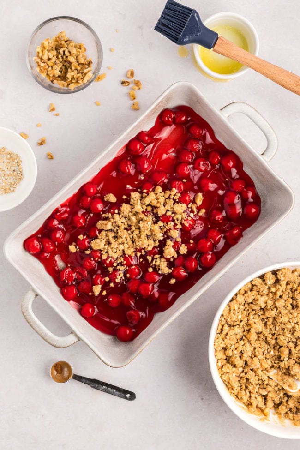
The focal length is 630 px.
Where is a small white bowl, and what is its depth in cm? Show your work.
Pixel: (239, 27)
Edge pixels: (211, 77), (242, 15)
Apparent size = sqrt((242 - 211)^2 + (77 - 15)^2) = 69 px
Real size ≈ 7.8 cm
Distance = focal length * real size / apparent size = 630 * 7.8 / 69 = 71.2 cm
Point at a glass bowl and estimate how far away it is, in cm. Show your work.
Pixel: (73, 34)
Edge pixels: (27, 66), (95, 33)
Apparent size = sqrt((95 - 27)^2 + (66 - 33)^2) = 76 px
Real size ≈ 8.6 cm
Distance = focal length * real size / apparent size = 630 * 8.6 / 76 = 71.3 cm
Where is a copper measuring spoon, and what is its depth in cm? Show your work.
Pixel: (67, 374)
Edge pixels: (51, 368), (135, 398)
Apparent size = sqrt((135 - 51)^2 + (398 - 368)^2) = 89 px
Real size ≈ 10.3 cm
Distance = focal length * real size / apparent size = 630 * 10.3 / 89 = 72.9 cm
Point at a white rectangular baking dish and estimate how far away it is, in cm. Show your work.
Pixel: (265, 222)
Edge pixels: (36, 331), (267, 123)
Apparent size = sqrt((267 - 36)^2 + (331 - 123)^2) = 311 px
Real size ≈ 33.6 cm
Distance = focal length * real size / apparent size = 630 * 33.6 / 311 = 68.1 cm
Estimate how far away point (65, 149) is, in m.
0.731
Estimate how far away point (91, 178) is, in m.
0.695
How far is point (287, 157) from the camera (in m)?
0.745
